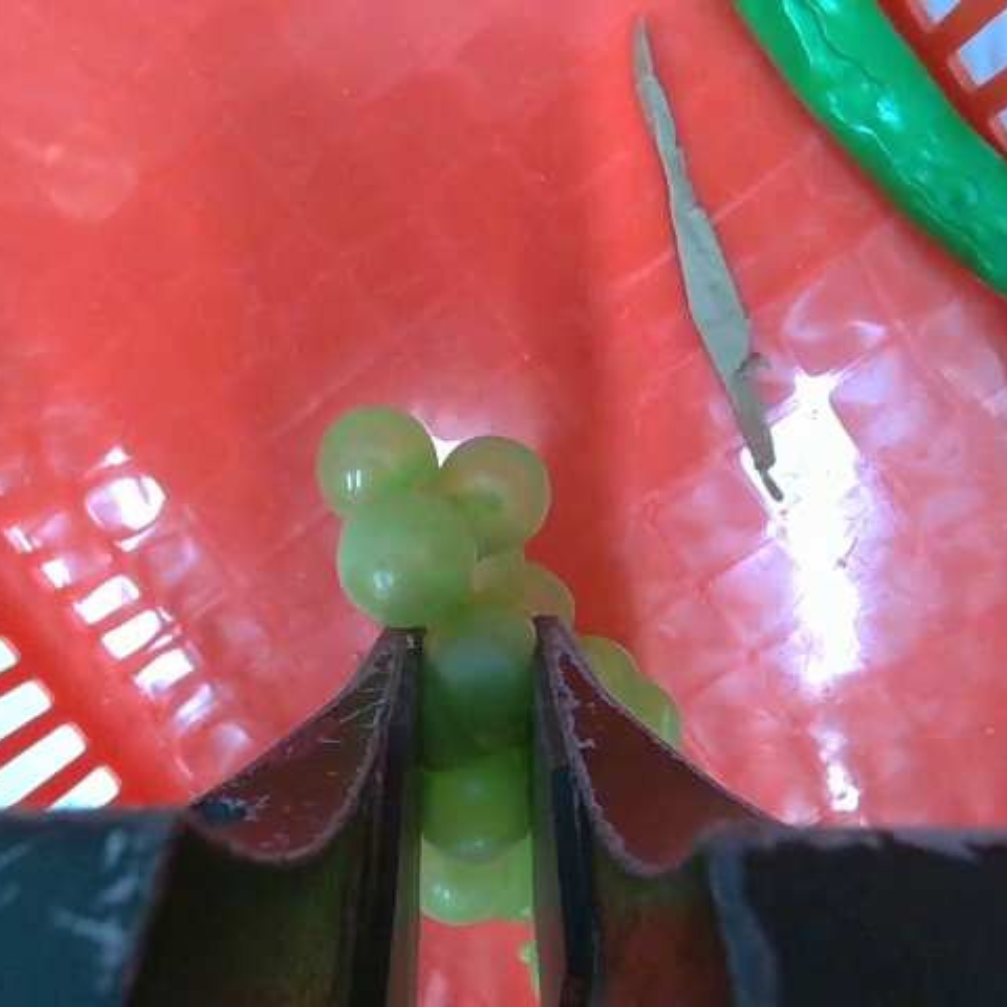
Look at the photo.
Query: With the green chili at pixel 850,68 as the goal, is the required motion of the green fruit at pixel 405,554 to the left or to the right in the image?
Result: right
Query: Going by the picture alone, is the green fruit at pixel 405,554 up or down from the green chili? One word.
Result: down
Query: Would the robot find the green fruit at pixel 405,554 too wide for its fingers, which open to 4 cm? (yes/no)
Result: no
